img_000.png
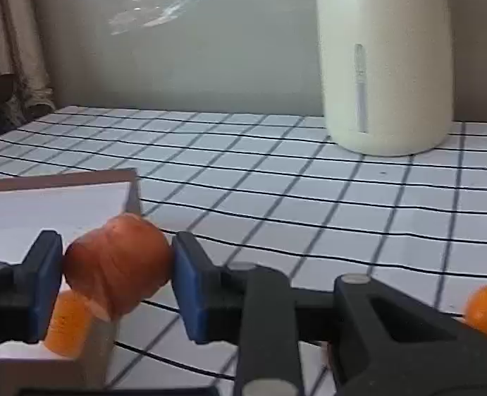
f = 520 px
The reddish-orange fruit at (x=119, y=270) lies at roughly 12.4 cm from the camera.
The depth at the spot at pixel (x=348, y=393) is 6.3 cm.
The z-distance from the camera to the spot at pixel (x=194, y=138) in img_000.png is 58.2 cm.
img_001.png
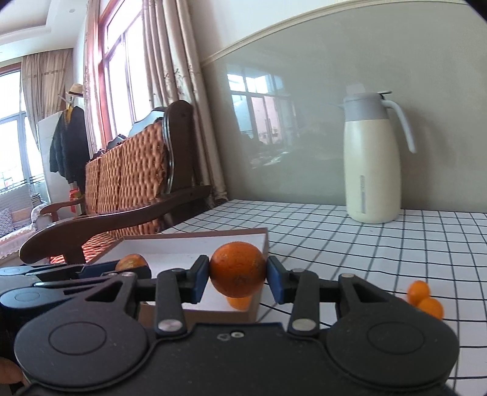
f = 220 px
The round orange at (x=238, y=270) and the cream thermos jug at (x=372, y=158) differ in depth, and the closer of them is the round orange.
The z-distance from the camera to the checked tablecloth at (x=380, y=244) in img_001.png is 34.4 cm.
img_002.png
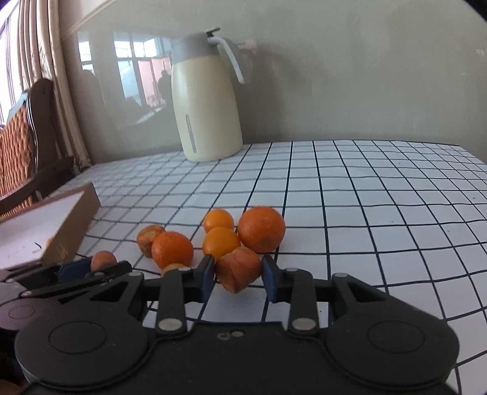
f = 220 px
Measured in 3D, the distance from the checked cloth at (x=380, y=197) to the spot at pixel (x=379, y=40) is 39.9 cm.
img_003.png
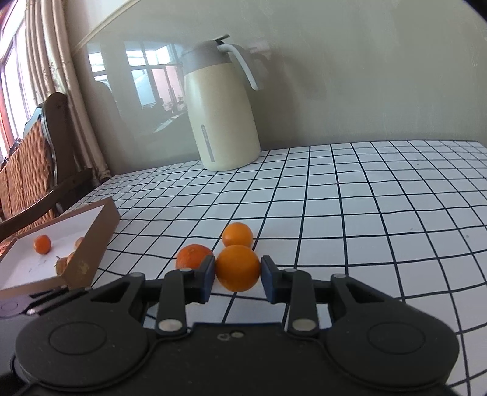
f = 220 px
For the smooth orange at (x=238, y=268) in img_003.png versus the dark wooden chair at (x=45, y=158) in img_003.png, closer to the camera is the smooth orange.
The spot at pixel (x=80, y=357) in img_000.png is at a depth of 20.8 cm.
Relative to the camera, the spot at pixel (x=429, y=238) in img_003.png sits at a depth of 16.7 cm.
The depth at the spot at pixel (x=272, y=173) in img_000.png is 48.1 cm.
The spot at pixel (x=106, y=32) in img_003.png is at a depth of 48.8 cm.
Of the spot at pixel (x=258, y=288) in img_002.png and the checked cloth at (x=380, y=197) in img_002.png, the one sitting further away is the checked cloth at (x=380, y=197) in img_002.png.
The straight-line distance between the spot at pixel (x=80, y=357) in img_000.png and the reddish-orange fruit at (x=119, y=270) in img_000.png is 10.5 cm.
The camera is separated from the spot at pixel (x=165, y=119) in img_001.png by 74.5 cm.
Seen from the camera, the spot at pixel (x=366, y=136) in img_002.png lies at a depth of 46.4 cm.
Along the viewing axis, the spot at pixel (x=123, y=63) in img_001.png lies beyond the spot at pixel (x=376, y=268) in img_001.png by 113.3 cm.
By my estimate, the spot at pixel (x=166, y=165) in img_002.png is 49.4 cm from the camera.
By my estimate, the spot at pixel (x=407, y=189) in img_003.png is 24.7 cm from the camera.
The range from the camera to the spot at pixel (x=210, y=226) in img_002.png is 22.4 cm.
